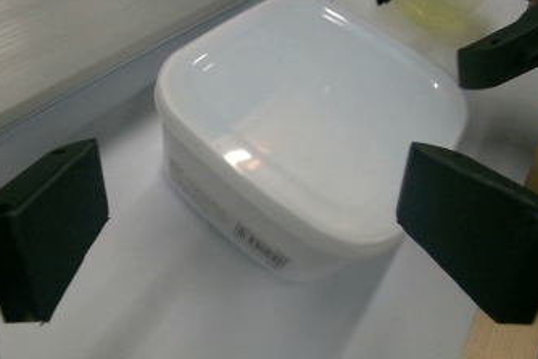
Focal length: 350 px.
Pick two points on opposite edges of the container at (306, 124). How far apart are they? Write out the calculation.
True size ~ 13.0 cm
Opposite edges: (231, 238), (359, 21)
Apparent size = sqrt((359 - 231)**2 + (238 - 21)**2) = 252 px
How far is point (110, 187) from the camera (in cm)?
17.9
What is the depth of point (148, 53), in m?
0.235
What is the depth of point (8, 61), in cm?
19.2
